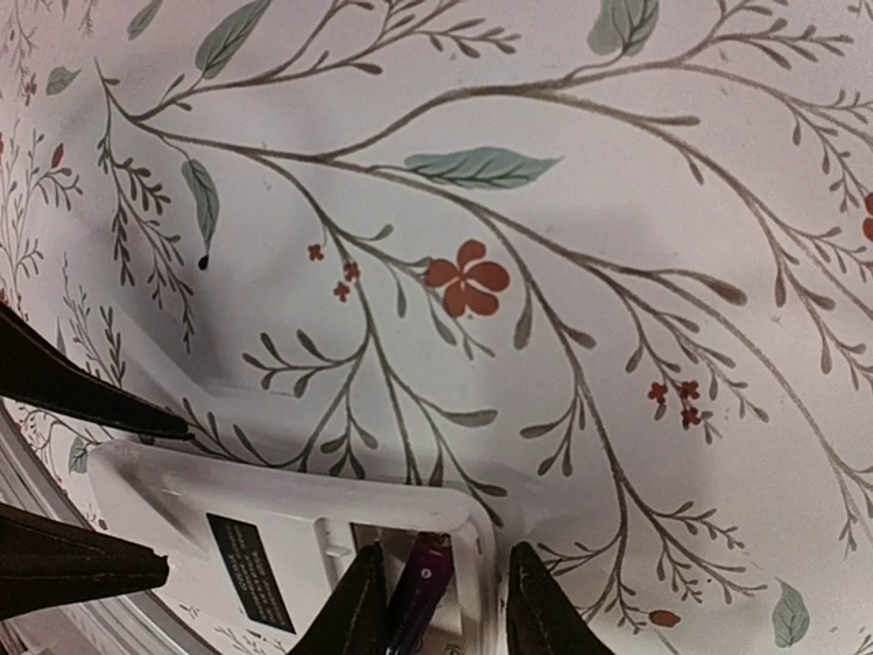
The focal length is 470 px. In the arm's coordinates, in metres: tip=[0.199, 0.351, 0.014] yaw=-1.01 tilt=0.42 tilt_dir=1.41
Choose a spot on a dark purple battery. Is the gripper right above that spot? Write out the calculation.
Dark purple battery: pixel (428, 569)
Going straight down, the gripper lands at: (445, 563)
Gap right in the image ≈ -0.001 m
Gap up in the image ≈ 0.004 m
Image right, in the arm's axes = (cos(yaw), sin(yaw)) = (cos(-1.01), sin(-1.01)) = (0.532, -0.847)
Image up, in the arm's axes = (-sin(yaw), cos(yaw)) = (0.847, 0.532)
Move = gap right * image right + gap up * image up = -0.001 * (0.532, -0.847) + 0.004 * (0.847, 0.532) = (0.003, 0.003) m
Goal = tip + move = (0.199, 0.351) + (0.003, 0.003) = (0.202, 0.354) m
Length of the move = sqrt(0.003^2 + 0.003^2) = 0.004 m
Lined up (within 0.02 m)? 0.004 < 0.02, so yes
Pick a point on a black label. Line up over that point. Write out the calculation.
Black label: pixel (238, 538)
Going straight down, the gripper lands at: (445, 563)
Gap right in the image ≈ -0.048 m
Gap up in the image ≈ 0.002 m
Image right, in the arm's axes = (cos(yaw), sin(yaw)) = (cos(-1.01), sin(-1.01)) = (0.532, -0.847)
Image up, in the arm's axes = (-sin(yaw), cos(yaw)) = (0.847, 0.532)
Move = gap right * image right + gap up * image up = -0.048 * (0.532, -0.847) + 0.002 * (0.847, 0.532) = (-0.024, 0.042) m
Goal = tip + move = (0.199, 0.351) + (-0.024, 0.042) = (0.175, 0.393) m
Length of the move = sqrt((-0.024)^2 + 0.042^2) = 0.048 m
Lined up to begin with (within 0.02 m)? 0.048 >= 0.02, so no
